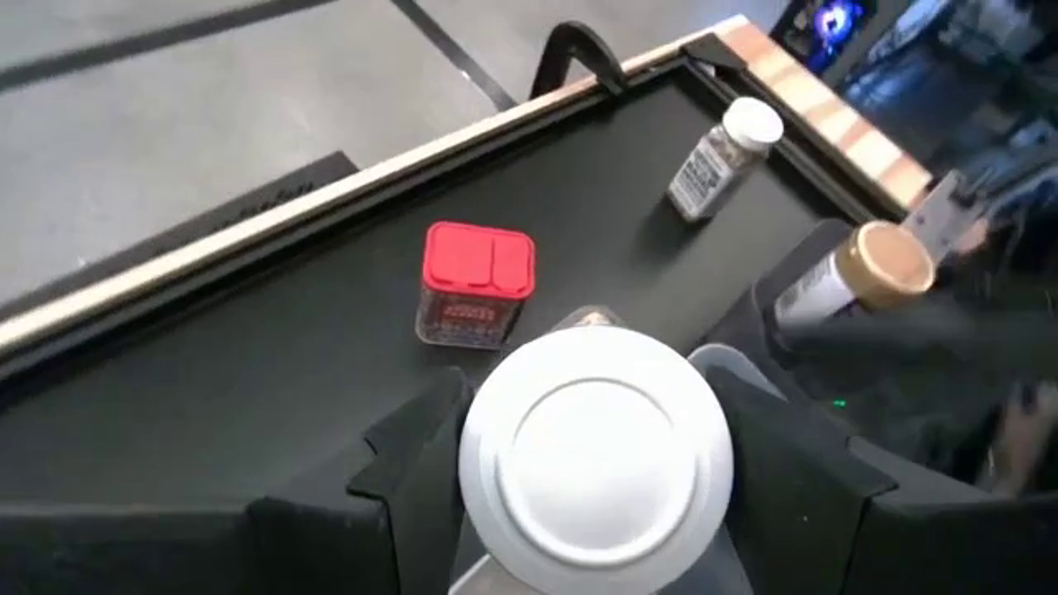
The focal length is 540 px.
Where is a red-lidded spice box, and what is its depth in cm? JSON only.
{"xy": [480, 258], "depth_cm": 32.1}
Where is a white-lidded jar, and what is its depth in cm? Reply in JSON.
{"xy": [733, 147], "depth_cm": 42.1}
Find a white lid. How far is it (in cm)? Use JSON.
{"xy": [751, 118], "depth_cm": 41.7}
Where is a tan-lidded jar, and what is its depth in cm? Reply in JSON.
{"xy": [876, 273], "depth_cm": 35.4}
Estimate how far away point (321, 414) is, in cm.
33.6
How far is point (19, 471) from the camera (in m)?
0.28
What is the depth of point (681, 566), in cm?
8.3
